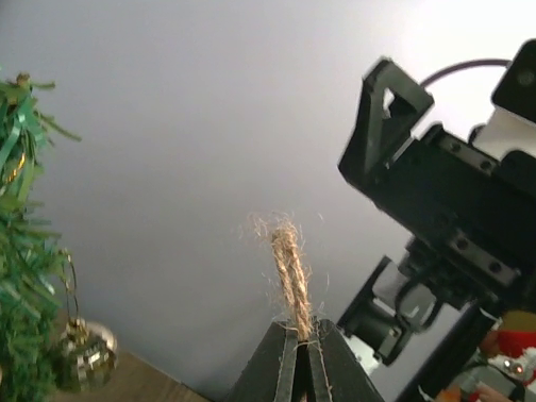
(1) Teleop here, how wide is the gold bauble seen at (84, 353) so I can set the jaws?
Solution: Approx. 3.5 centimetres
